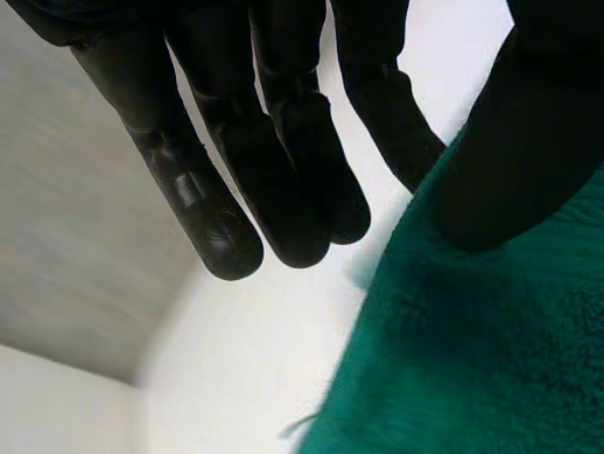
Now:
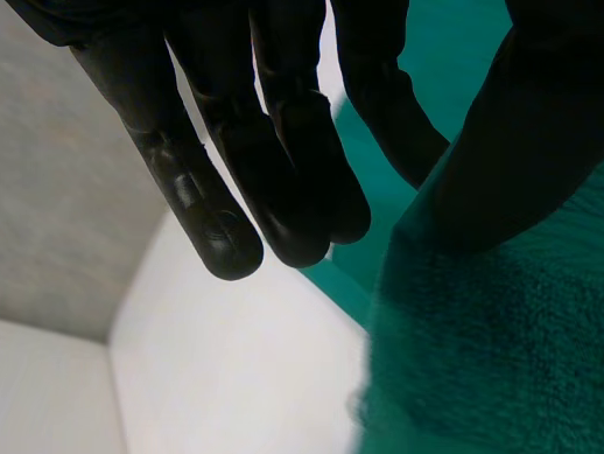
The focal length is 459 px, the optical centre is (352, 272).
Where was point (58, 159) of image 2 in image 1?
[99, 185]
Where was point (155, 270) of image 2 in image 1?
[188, 309]
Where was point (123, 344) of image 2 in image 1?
[146, 388]
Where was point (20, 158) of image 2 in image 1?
[60, 182]
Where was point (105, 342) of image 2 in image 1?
[128, 380]
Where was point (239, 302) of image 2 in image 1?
[281, 362]
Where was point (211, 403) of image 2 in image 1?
out of view
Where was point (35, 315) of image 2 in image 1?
[58, 348]
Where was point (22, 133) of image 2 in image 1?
[66, 156]
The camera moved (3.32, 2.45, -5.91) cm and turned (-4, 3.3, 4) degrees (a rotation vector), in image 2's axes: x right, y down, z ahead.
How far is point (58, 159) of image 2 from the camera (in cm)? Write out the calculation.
Match in image 1: (99, 185)
Lens distortion: small
Without the rotation = (99, 185) rotated by (4, -3.3, -4) degrees = (52, 167)
Parallax in y = 167 - 159 = 8 px, too small to triangulate
Depth by eye ≈ 58.0 cm
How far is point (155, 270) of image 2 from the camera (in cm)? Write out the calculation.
Match in image 1: (188, 309)
Lens distortion: small
Without the rotation = (188, 309) rotated by (4, -3.3, -4) degrees = (160, 290)
Parallax in y = 290 - 270 = 20 px
Pixels from centre = 290 - 272 = 18 px
Depth = (focal length × move down - pixels from centre × move ahead) / parallax = (459 × 2.45 - 18 × (-5.91)) / 20 = (1124.55 - (-106.38)) / 20 = 1230.93 / 20 = 61.5 cm
